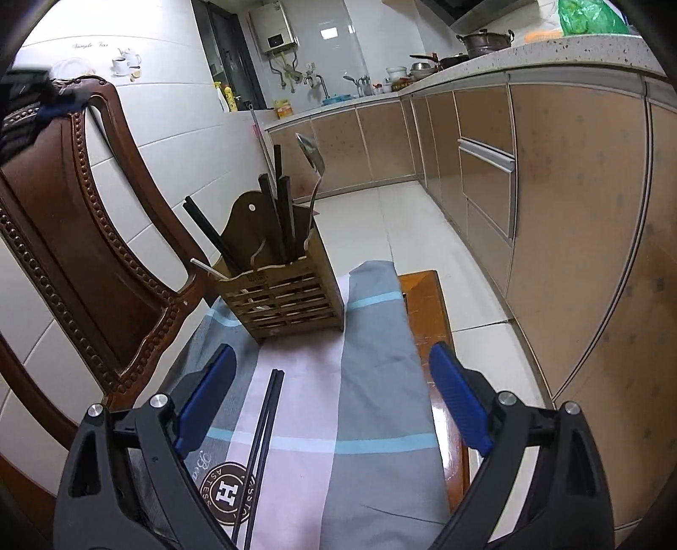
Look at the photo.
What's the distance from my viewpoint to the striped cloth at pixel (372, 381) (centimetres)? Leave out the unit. 26.8
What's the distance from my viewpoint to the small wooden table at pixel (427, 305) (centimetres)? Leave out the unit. 34.9
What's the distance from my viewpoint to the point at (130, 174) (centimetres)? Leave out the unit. 32.7
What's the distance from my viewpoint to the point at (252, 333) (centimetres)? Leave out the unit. 37.1
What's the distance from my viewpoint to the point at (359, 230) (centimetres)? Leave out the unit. 158.0
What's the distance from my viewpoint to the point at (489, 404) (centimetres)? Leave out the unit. 6.7
